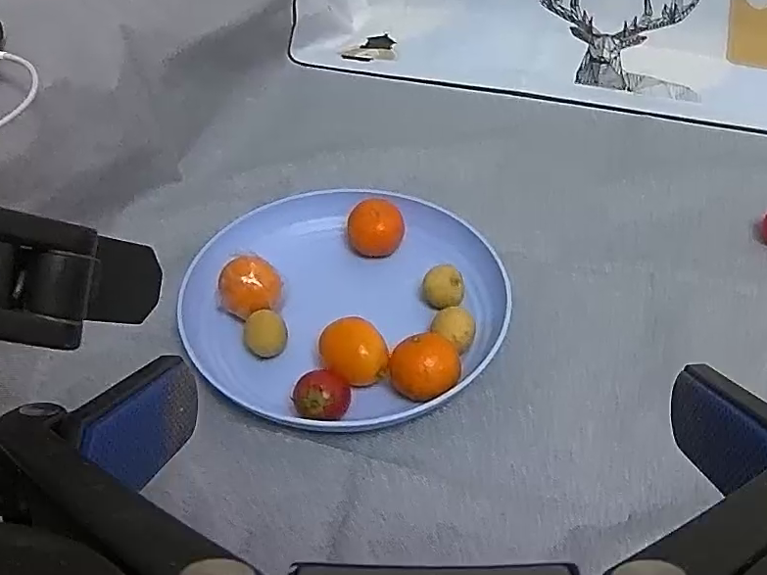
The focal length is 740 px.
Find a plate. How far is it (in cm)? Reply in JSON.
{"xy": [297, 232], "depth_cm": 49.3}
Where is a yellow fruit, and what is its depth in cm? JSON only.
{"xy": [455, 321], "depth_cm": 41.0}
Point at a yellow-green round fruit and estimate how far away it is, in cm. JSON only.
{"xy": [264, 334], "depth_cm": 40.5}
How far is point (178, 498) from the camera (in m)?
0.335
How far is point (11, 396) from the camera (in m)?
0.373
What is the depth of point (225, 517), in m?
0.330
